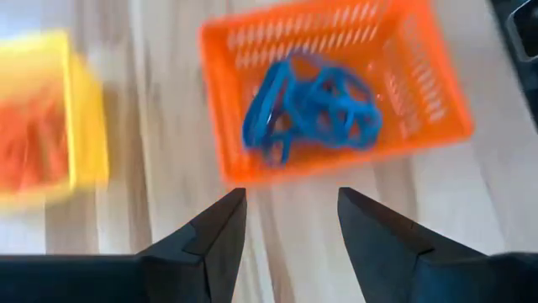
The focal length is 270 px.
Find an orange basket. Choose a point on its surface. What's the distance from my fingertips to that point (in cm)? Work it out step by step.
Where the fingertips would meet: pixel (296, 201), depth ≈ 11.0 cm
Orange basket: pixel (420, 85), depth ≈ 19.3 cm
Forward = object depth − fingertip depth = 19.3 − 11.0 = 8.3 cm
Right of the fingertips ≈ 9.7 cm
Down from the fingertips ≈ -6.8 cm
Straight-line distance = √(forward² + right² + down²) = √(8.3² + 9.7² + (-6.8)²) = 14.5 cm
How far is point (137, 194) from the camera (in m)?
0.220
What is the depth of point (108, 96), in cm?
23.6
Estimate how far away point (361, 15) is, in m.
0.196
